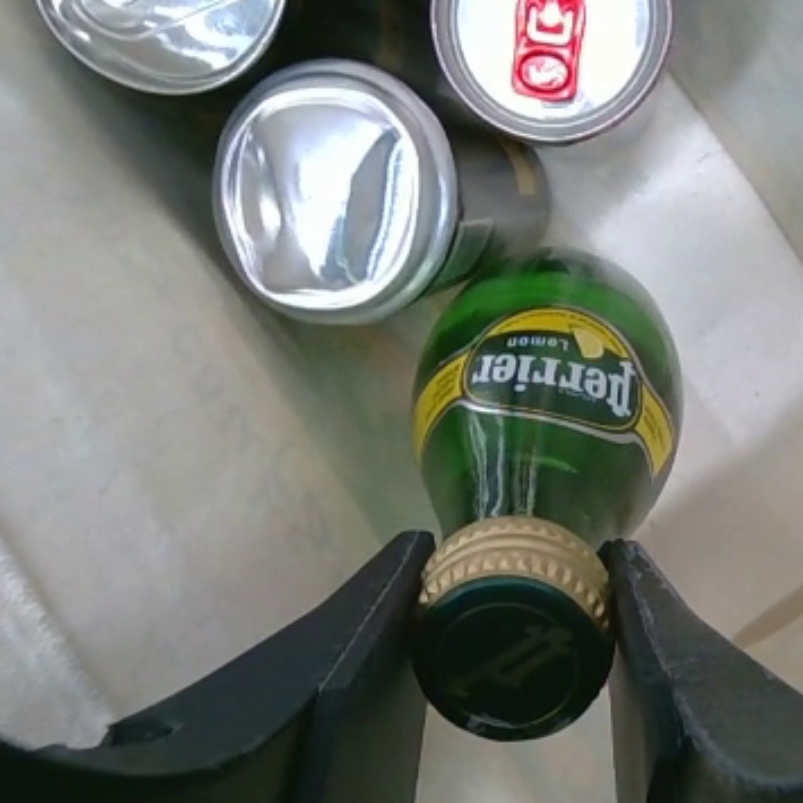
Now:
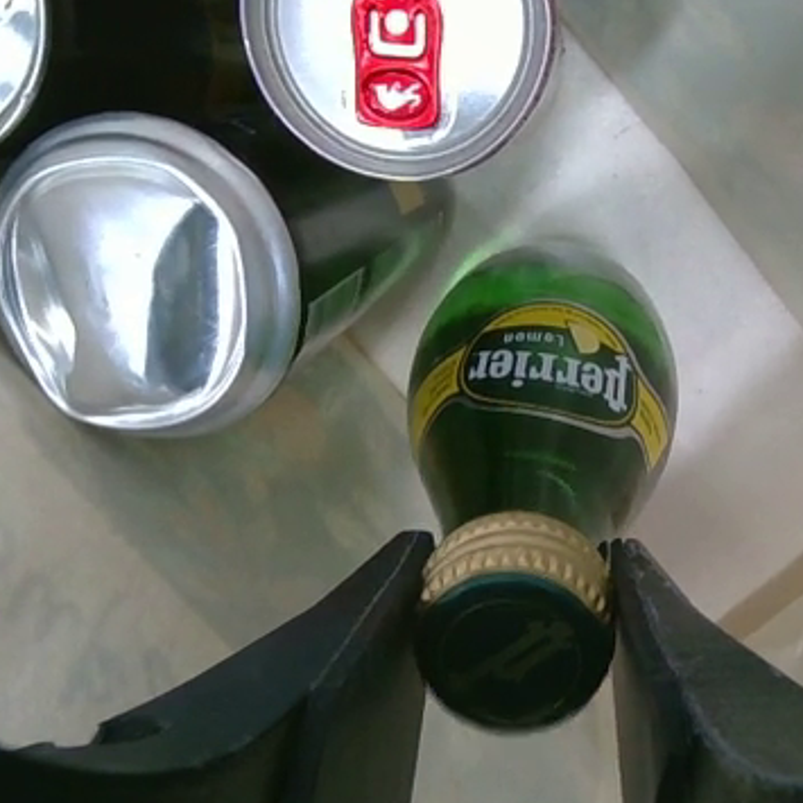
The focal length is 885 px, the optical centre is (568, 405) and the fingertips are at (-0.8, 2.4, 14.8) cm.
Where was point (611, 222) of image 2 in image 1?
[687, 237]
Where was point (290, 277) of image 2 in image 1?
[450, 198]
